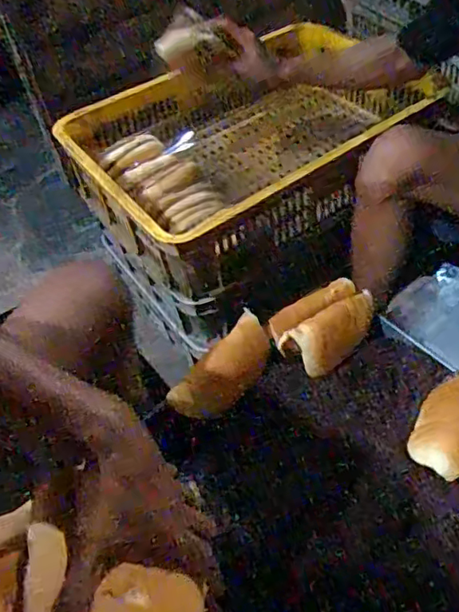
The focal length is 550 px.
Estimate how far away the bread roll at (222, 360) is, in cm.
71.9
